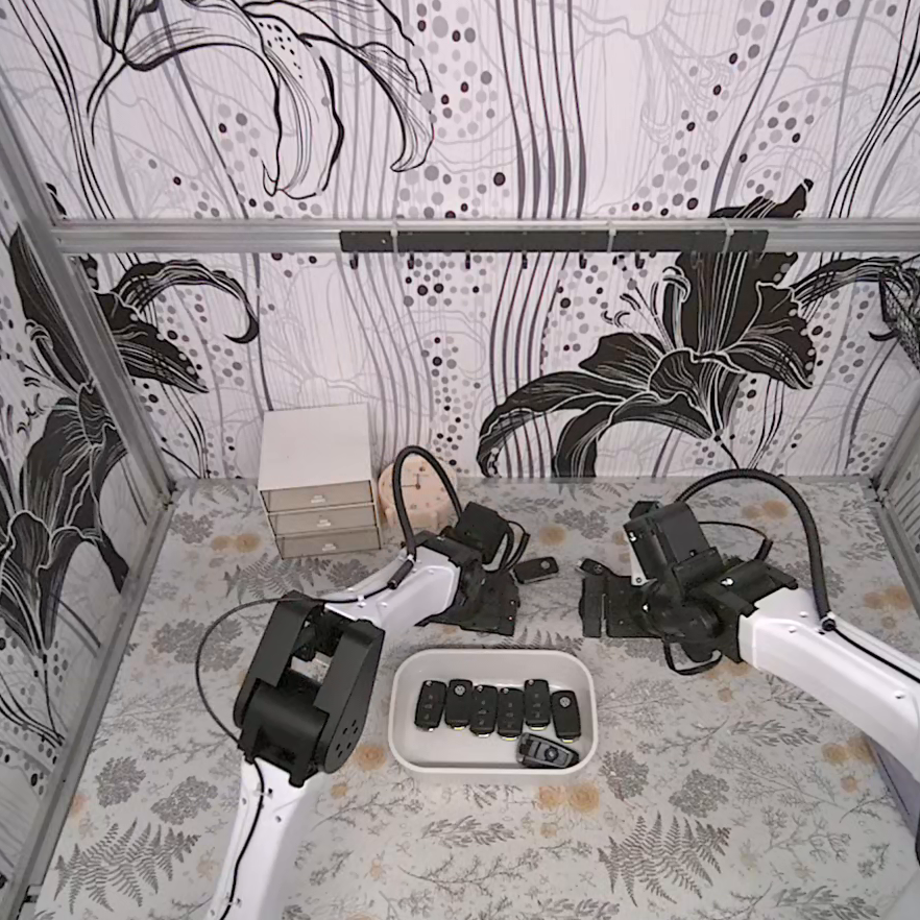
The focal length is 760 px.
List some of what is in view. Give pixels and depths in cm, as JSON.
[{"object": "silver black bmw key", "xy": [533, 748], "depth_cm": 92.6}, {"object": "white mini drawer cabinet", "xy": [314, 462], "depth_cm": 105.3}]
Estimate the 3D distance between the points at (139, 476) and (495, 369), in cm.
58.9
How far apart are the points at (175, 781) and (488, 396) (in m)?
0.681
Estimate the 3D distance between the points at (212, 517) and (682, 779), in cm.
79.5
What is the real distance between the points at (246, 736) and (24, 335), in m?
0.618
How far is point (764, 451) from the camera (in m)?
1.240
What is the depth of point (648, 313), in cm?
105.4
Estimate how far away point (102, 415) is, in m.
1.106
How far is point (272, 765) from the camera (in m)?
0.616
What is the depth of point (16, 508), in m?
0.896
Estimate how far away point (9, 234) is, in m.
0.883
